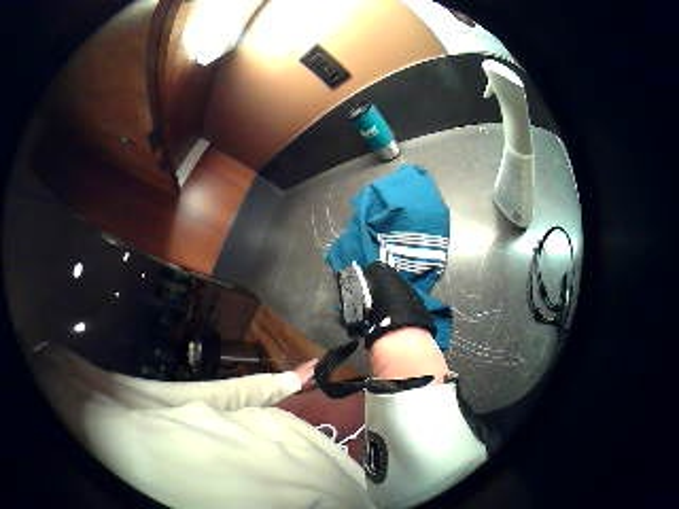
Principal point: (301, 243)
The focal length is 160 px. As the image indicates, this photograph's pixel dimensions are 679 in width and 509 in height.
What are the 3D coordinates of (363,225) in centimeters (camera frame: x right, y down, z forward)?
(13.7, -3.8, 34.5)

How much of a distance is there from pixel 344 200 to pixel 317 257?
0.733 feet

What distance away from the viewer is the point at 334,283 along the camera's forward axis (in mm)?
454

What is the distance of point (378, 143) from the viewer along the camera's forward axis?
40.4 cm

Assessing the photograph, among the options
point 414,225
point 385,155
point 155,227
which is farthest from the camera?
point 155,227

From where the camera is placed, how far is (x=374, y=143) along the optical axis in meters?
0.411

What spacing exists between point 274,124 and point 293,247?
0.522 meters

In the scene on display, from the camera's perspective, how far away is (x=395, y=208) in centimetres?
28.4

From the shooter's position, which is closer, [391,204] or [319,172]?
[391,204]

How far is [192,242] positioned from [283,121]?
73.5 cm

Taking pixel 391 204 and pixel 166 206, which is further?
pixel 166 206

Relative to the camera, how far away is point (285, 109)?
485 millimetres

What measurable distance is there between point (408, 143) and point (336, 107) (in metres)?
0.257

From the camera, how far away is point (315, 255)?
1.878ft

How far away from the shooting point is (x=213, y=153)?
0.803 meters

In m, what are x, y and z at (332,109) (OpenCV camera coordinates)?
(0.099, -0.431, 0.427)

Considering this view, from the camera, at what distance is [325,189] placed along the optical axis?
0.681 meters

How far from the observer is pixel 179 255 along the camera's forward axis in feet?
2.438

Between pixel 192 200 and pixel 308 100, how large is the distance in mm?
737

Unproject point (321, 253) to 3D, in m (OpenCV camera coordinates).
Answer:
(0.068, 0.034, 0.549)

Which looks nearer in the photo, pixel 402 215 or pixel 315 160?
pixel 402 215

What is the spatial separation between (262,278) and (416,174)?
2.527 ft

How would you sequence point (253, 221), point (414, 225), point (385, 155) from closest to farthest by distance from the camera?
point (414, 225), point (385, 155), point (253, 221)
